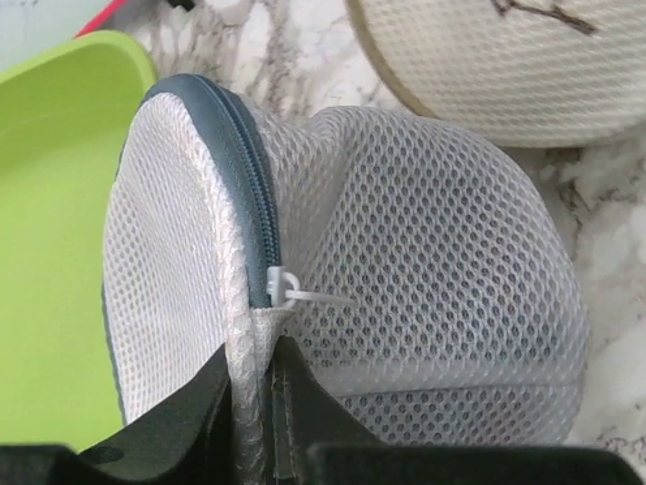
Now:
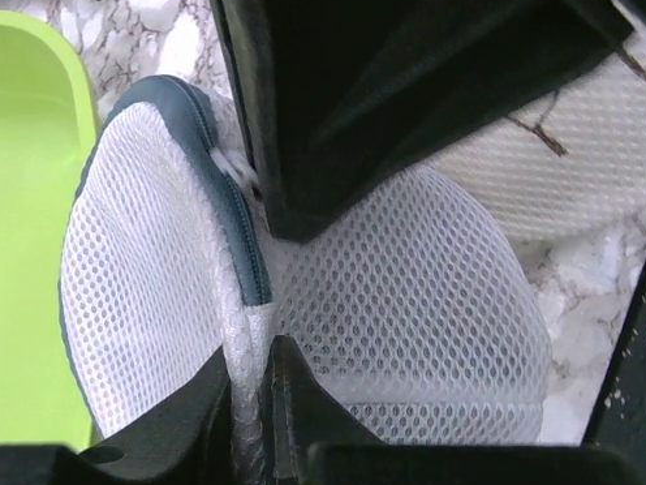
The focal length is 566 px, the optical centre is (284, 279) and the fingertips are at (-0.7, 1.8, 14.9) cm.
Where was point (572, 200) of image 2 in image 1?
[617, 83]
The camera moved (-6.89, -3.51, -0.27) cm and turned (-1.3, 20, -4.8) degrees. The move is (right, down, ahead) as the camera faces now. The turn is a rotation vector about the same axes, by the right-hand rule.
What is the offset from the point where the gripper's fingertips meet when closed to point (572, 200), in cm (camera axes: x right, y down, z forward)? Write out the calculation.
In image 1: (617, 83)
Lens distortion: small
Corrected for the turn = (617, 83) rotated by (1.3, -20, 4.8) degrees = (403, 112)
Disparity in x = 403 − 572 = -169 px
Pixels from centre = 403 − 284 = 119 px
Depth = (focal length × move right − pixels from centre × move ahead) / disparity = (566 × (-6.89) − 119 × (-0.27)) / (-169) = (-3899.74 − (-32.13)) / (-169) = -3867.61 / (-169) = 22.9 cm
Right of the camera = (x − centre x) × depth / focal length = (572 − 284) × 22.9 / 566 = 11.7 cm
Down from the camera = (y − centre y) × depth / focal length = (200 − 279) × 22.9 / 566 = -3.2 cm
From the fingertips = (right, down, depth) − fingertips = (11.7, -3.2, 22.9) − (-0.7, 1.8, 14.9) = (12.4, -5.0, 8.0) cm
Between the fingers? no
